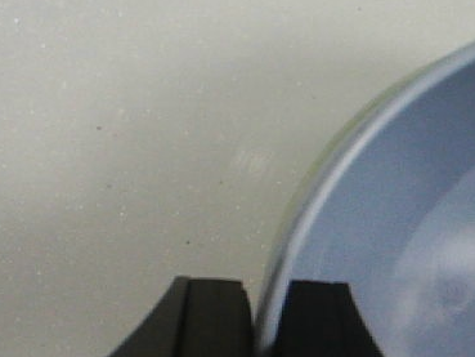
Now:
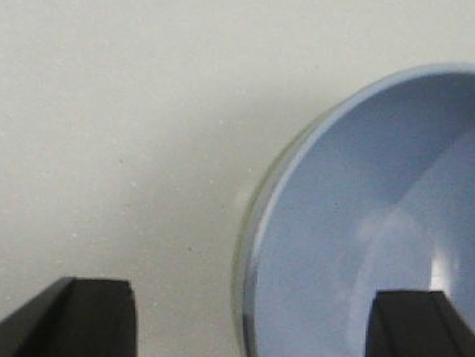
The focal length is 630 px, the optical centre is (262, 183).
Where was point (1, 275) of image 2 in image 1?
out of view
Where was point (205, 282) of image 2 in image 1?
hidden
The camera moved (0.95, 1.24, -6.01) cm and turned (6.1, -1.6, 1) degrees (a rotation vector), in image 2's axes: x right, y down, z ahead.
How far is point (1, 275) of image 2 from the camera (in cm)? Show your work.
In image 1: out of view, so can't triangulate
Depth by eye ≈ 25.1 cm
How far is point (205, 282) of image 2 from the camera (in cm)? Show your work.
In image 1: hidden, so can't triangulate
Depth by eye ≈ 25.6 cm
